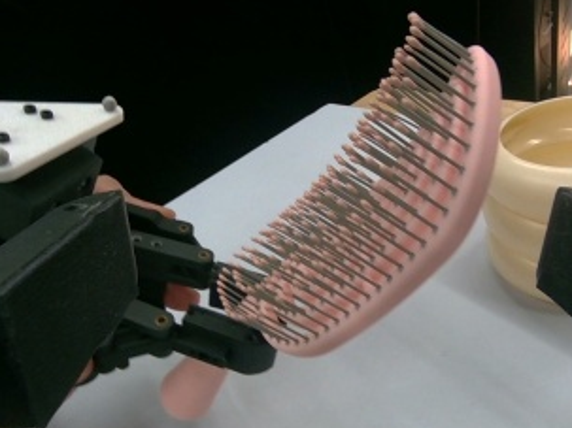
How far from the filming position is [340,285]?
0.13 meters

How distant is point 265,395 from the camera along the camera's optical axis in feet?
0.89

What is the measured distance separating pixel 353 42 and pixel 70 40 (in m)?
0.83

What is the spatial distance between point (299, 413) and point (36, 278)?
0.736 feet

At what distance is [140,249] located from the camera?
0.632 ft

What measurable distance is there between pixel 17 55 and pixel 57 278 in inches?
43.70

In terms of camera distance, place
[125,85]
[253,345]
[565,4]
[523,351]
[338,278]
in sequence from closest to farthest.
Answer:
[338,278] < [253,345] < [523,351] < [125,85] < [565,4]

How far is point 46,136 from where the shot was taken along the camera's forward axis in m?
0.15

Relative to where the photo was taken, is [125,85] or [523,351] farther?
[125,85]

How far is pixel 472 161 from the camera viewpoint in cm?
9.0

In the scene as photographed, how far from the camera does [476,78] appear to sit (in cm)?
9.5

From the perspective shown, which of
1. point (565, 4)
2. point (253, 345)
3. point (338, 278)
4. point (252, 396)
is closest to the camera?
point (338, 278)

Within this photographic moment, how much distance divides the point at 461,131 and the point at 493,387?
18.6cm

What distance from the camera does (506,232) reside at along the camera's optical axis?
23.7cm

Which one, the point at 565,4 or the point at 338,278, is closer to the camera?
the point at 338,278

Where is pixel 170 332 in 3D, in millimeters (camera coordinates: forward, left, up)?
(166, 45, -47)

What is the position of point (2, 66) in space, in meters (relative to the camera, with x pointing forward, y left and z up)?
(0.945, 0.633, 0.330)

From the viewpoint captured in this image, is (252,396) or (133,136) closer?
(252,396)

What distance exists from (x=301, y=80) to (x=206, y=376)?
1.19 m

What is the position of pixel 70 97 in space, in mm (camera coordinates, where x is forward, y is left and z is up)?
(1033, 529, 289)

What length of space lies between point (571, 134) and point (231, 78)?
3.437 ft

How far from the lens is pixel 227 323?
0.546 feet

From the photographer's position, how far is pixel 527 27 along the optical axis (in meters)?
1.26
